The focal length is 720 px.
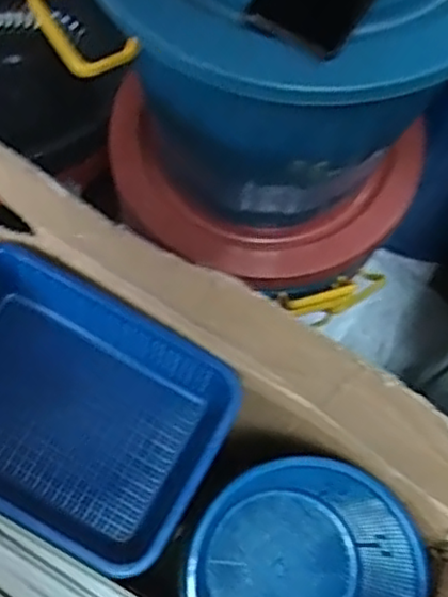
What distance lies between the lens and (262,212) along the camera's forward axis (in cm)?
83.4

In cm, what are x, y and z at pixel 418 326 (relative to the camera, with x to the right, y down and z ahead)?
(36.3, 5.6, 138.2)

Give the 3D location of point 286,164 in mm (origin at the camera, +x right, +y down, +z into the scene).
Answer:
(62, -134, 752)

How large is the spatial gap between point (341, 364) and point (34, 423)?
41.1cm

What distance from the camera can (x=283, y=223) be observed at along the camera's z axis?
34.74 inches

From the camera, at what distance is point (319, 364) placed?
24.62 inches

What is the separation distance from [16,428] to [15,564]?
0.159 meters

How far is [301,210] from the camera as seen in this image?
2.759ft

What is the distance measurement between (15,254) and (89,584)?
0.395 m

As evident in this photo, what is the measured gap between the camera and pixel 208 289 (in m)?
0.591

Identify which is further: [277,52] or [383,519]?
[383,519]

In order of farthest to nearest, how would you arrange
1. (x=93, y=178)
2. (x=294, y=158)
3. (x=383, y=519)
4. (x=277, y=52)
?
(x=93, y=178), (x=383, y=519), (x=294, y=158), (x=277, y=52)

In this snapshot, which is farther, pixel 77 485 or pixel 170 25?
pixel 77 485

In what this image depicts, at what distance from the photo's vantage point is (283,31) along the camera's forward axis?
1.770ft

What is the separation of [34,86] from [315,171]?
0.648 m

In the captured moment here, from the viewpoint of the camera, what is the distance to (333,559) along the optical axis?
0.875m

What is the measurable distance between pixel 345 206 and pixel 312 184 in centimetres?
12.1

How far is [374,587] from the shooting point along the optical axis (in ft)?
2.762

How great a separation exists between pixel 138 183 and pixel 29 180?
0.318m

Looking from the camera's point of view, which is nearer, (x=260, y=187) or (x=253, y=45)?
(x=253, y=45)

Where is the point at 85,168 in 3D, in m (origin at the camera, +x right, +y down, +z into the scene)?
(-0.195, -0.181, 1.013)

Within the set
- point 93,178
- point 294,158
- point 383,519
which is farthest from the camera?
point 93,178

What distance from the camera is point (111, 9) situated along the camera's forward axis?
1.870ft
